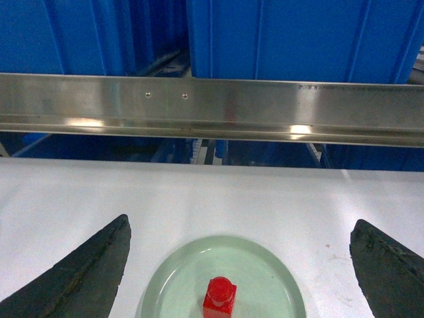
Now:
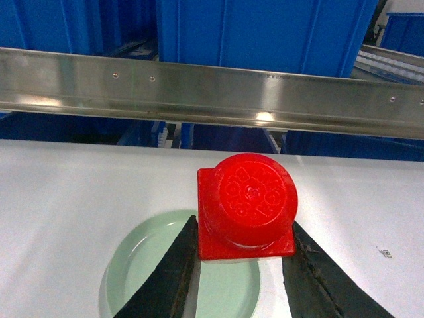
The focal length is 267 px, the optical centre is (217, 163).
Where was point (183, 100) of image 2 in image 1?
[217, 116]
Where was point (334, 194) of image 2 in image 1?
[389, 215]
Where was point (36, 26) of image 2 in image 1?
[73, 51]
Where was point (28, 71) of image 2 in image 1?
[66, 95]
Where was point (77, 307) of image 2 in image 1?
out of view
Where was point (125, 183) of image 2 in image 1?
[159, 203]
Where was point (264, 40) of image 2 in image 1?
[305, 48]
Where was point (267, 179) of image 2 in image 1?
moved
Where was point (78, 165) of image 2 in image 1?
[114, 184]
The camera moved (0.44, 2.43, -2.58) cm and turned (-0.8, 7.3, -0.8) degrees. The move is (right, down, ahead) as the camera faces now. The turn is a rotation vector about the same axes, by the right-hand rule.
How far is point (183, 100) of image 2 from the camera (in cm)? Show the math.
In image 1: (217, 116)
Lens distortion: small
Without the rotation = (217, 116) rotated by (0.8, -7.3, 0.8) degrees = (183, 112)
Parallax in y = 112 - 100 = 12 px
Pixels from centre = 112 - 163 = -51 px
Depth = (focal length × move down - pixels from centre × move ahead) / parallax = (267 × 2.43 - (-51) × (-2.58)) / 12 = (648.81 - 131.58) / 12 = 517.23 / 12 = 43.1 cm
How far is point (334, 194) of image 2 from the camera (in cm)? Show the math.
In image 1: (389, 215)
Lens distortion: small
Without the rotation = (389, 215) rotated by (0.8, -7.3, 0.8) degrees = (343, 210)
Parallax in y = 210 - 194 = 16 px
Pixels from centre = 210 - 163 = 47 px
Depth = (focal length × move down - pixels from centre × move ahead) / parallax = (267 × 2.43 - 47 × (-2.58)) / 16 = (648.81 - (-121.26)) / 16 = 770.07 / 16 = 48.1 cm
